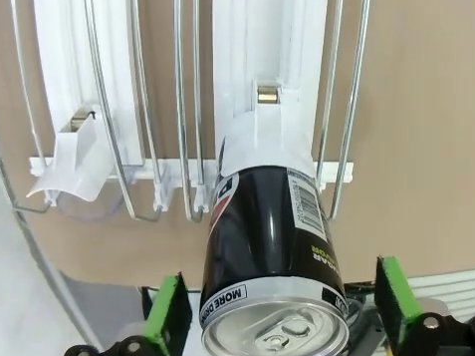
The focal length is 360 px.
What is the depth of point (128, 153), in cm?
23.5
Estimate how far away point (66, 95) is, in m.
0.208
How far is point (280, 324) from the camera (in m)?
0.110
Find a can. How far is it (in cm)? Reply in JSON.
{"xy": [272, 317], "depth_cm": 10.8}
